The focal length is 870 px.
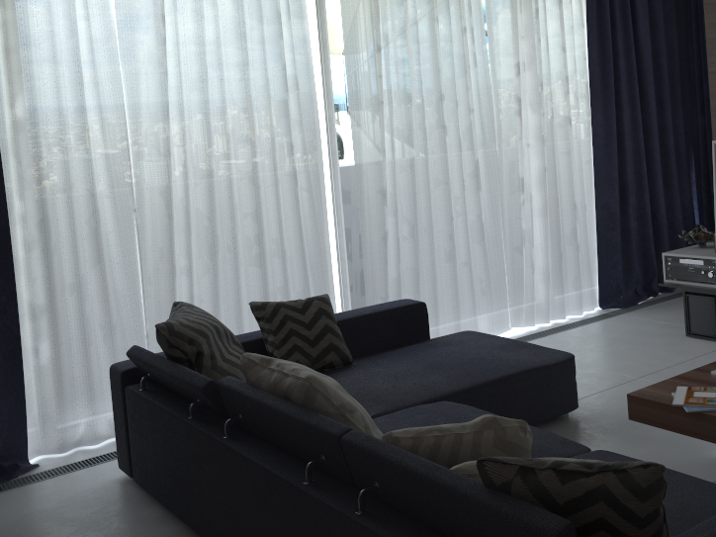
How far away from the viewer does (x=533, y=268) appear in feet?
19.3

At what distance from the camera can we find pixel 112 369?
395 centimetres

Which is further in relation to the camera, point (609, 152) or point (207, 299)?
point (609, 152)

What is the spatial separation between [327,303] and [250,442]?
142 centimetres

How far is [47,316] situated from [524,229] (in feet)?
9.90

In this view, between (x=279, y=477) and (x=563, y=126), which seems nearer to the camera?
(x=279, y=477)

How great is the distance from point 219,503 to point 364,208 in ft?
7.90

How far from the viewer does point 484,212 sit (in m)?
5.67

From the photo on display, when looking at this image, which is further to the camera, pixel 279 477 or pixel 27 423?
pixel 27 423

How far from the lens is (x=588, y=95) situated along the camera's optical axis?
6.06 m

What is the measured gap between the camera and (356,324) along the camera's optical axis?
4460 millimetres

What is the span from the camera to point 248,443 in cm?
295

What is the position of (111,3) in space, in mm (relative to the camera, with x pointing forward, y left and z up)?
(4303, 1227, 1315)

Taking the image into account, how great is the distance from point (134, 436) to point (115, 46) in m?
1.89

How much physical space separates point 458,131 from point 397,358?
1816 millimetres

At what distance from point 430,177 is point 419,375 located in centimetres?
182

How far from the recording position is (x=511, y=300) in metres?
5.84

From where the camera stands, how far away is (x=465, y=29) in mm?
5384

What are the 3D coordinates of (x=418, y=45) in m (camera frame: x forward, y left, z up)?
(5.24, -0.37, 1.36)

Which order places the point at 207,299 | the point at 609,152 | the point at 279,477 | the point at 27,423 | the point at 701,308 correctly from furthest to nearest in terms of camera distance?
1. the point at 609,152
2. the point at 701,308
3. the point at 207,299
4. the point at 27,423
5. the point at 279,477

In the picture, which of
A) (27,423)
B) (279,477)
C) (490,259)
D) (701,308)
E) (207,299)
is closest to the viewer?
(279,477)

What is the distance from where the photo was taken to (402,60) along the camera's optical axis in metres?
5.18

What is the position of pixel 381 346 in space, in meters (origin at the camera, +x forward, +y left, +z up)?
(4.55, -0.12, -0.40)
